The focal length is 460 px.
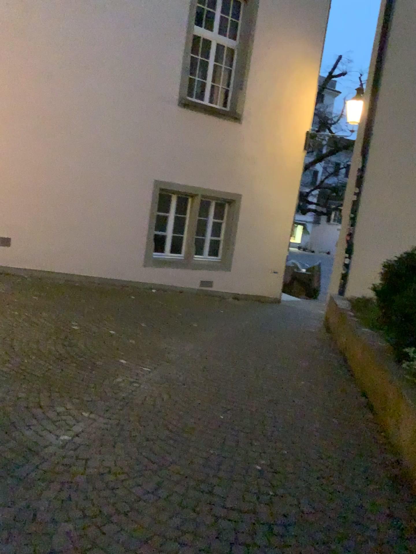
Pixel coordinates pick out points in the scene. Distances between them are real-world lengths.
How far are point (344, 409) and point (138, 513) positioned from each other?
2.32m

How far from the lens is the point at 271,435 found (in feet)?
10.7

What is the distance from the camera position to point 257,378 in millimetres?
4555

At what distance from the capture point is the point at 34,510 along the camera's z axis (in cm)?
218

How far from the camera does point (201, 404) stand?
12.2 feet

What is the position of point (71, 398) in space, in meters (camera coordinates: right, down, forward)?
(-1.03, 0.97, 3.49)

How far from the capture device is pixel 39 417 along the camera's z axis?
3.09 m

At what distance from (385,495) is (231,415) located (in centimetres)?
124

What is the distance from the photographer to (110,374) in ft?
13.5

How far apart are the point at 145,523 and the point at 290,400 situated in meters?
2.11

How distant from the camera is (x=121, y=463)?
2.68 m

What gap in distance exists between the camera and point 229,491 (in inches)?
98.9

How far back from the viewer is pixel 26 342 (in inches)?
174

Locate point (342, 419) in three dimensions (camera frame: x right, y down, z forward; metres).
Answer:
(1.10, 1.21, 3.74)

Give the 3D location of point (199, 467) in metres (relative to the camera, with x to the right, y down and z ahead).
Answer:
(-0.05, 1.17, 2.72)
